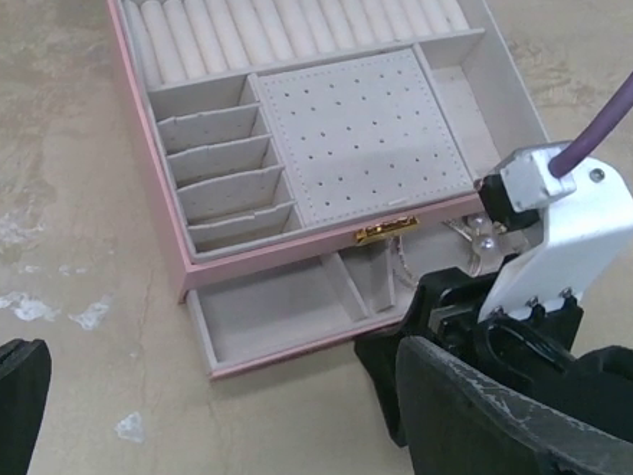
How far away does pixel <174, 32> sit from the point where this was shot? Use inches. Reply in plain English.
Pixel <174, 32> lies at roughly 13.8 inches from the camera.
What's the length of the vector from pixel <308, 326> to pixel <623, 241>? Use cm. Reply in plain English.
Pixel <623, 241> lies at a distance from pixel <308, 326> of about 18.8 centimetres.
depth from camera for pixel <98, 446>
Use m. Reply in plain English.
From where the picture was taken, pixel <98, 446> is about 0.335 metres away.
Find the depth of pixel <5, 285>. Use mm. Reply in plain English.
The estimated depth of pixel <5, 285> from the camera is 346 millimetres.
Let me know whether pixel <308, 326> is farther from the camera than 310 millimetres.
yep
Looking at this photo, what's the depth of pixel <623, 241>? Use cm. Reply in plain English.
In this image, the depth of pixel <623, 241> is roughly 26.7 centimetres.
